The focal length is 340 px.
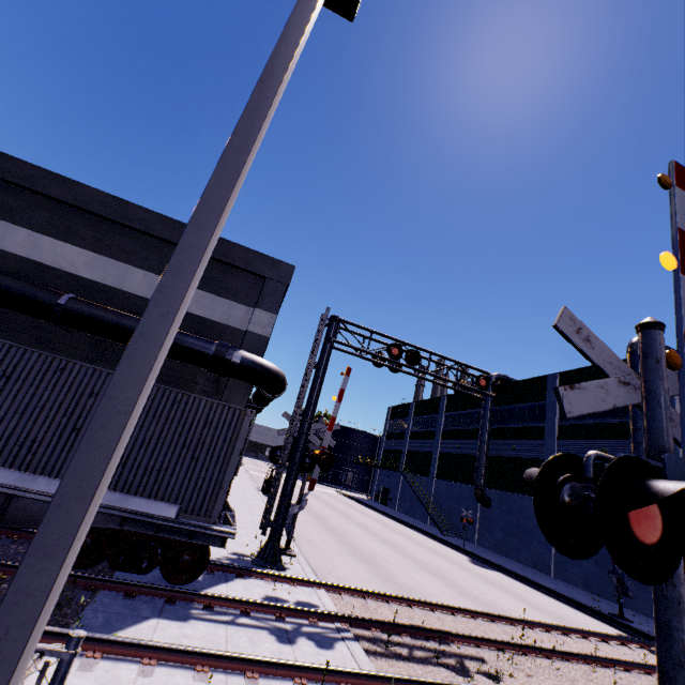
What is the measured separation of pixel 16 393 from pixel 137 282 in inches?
268

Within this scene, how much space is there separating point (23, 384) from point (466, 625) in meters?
13.5

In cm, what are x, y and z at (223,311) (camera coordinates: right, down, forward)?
(-480, -123, 1377)

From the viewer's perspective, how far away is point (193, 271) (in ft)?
7.38

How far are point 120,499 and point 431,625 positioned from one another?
352 inches

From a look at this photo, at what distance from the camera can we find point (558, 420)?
89.8 ft

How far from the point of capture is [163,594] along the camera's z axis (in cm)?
709

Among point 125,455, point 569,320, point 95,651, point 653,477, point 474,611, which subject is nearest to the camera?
point 653,477

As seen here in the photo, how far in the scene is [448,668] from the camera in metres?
7.69

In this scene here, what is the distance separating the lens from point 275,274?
47.9 ft

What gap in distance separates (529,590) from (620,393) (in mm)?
21955

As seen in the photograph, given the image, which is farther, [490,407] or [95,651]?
[490,407]

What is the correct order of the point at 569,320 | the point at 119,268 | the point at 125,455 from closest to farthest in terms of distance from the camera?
the point at 569,320
the point at 125,455
the point at 119,268

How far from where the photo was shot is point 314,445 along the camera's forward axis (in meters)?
13.8

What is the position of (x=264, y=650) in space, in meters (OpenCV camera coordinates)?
(-1.40, 5.57, 6.20)

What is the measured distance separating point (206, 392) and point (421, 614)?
10.1 metres

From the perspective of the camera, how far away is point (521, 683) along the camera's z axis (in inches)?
307

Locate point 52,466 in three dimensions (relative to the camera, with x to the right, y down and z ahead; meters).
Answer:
(-6.03, 2.57, 7.13)

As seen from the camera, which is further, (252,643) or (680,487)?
(252,643)

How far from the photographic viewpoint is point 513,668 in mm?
8516

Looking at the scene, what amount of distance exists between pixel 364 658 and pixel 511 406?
98.9 ft

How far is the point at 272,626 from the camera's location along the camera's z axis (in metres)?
7.10

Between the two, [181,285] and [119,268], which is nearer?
[181,285]
